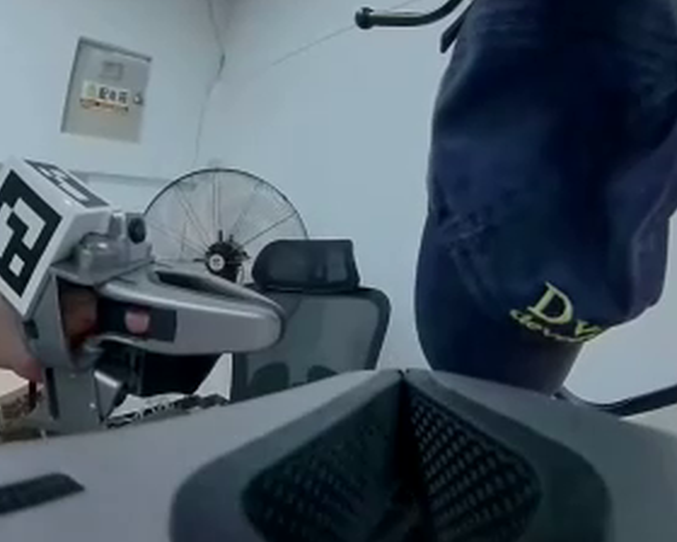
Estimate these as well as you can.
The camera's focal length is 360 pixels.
<question>So which is further, the navy cap at (569, 163) or the spot at pixel (272, 182)?</question>
<answer>spot at pixel (272, 182)</answer>
<question>What's the distance to the spot at pixel (610, 289) from the camera position in centimeters?</question>
<answer>12.3</answer>
<question>Give me the range from the camera to the spot at pixel (591, 52). [centimeters]</question>
<answer>9.4</answer>
<question>Looking at this photo, what's the depth of the spot at pixel (119, 257) in centimeters?</question>
<answer>22.1</answer>
